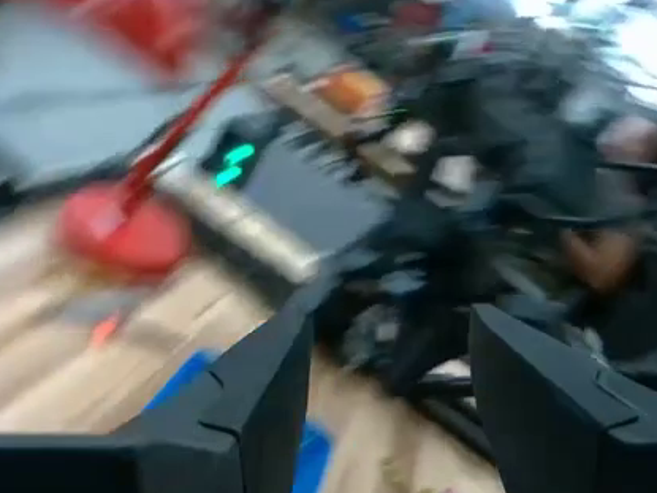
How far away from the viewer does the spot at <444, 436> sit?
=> The distance from the camera to the spot at <444, 436> is 67.4 cm.
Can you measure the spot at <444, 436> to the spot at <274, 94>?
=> The spot at <444, 436> and the spot at <274, 94> are 130.7 cm apart.
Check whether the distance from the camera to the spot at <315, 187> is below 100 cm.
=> no
